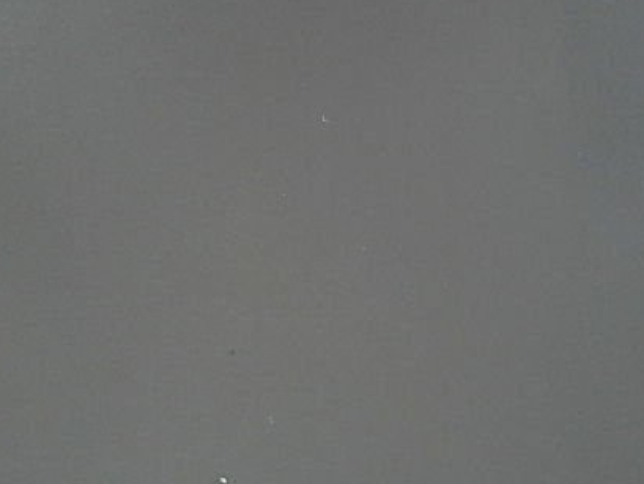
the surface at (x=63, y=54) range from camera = 37 cm
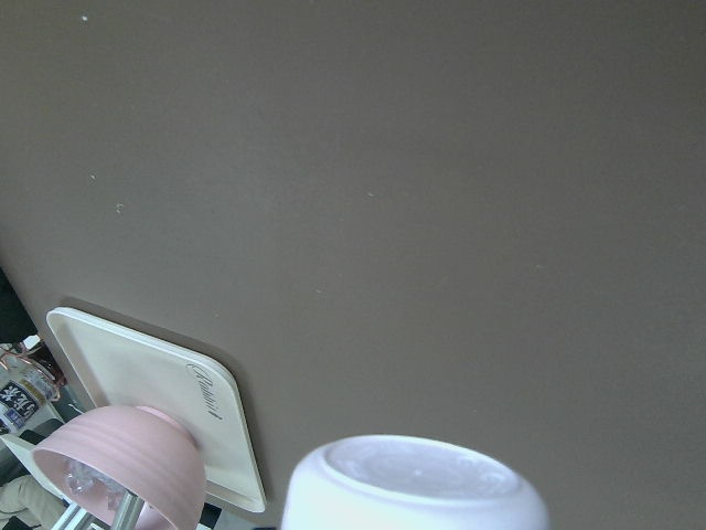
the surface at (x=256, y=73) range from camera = 26 cm
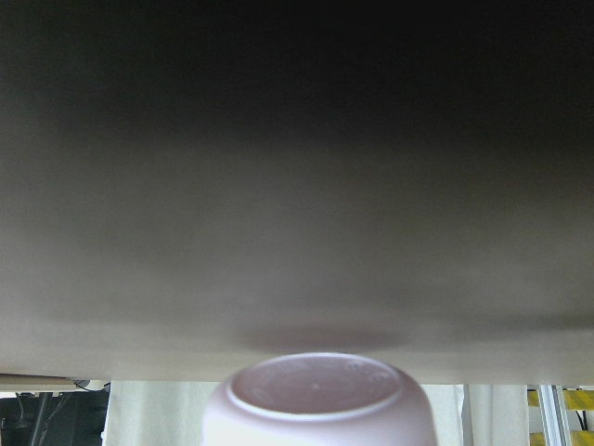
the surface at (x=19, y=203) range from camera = 8 cm
